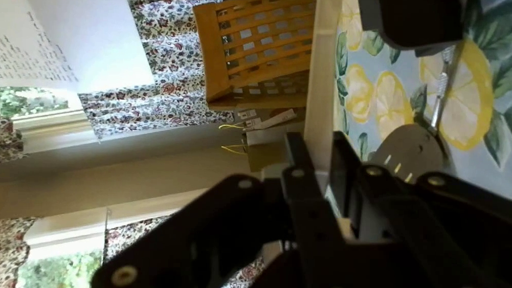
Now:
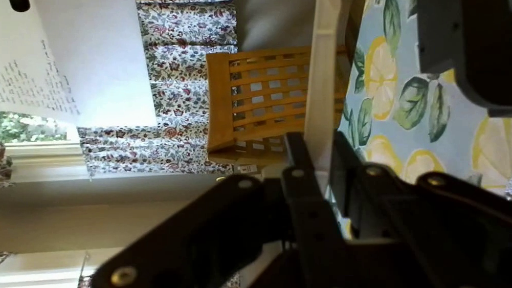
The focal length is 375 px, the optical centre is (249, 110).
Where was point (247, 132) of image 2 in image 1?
[242, 78]
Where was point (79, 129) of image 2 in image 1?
[80, 95]
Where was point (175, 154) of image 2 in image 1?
[176, 108]
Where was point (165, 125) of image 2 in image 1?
[162, 81]
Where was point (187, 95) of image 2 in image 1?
[180, 50]
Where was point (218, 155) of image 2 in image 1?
[217, 104]
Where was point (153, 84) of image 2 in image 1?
[144, 42]
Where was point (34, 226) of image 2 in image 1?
[54, 191]
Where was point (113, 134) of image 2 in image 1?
[113, 96]
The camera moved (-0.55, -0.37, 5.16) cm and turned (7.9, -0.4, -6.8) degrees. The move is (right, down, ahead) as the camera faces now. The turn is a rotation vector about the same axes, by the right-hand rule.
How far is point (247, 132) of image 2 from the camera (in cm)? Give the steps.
In image 1: (242, 78)
Lens distortion: small
Corrected for the turn = (242, 78) rotated by (-7.9, 0.4, 6.8) degrees = (245, 129)
Parallax in y = 129 − 132 = -3 px, too small to triangulate
Depth by eye ≈ 111.3 cm
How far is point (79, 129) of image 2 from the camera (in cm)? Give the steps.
In image 1: (80, 95)
Lens distortion: small
Corrected for the turn = (80, 95) rotated by (-7.9, 0.4, 6.8) degrees = (83, 127)
Parallax in x = 83 − 79 = 4 px, too small to triangulate
Depth by eye ≈ 153.6 cm
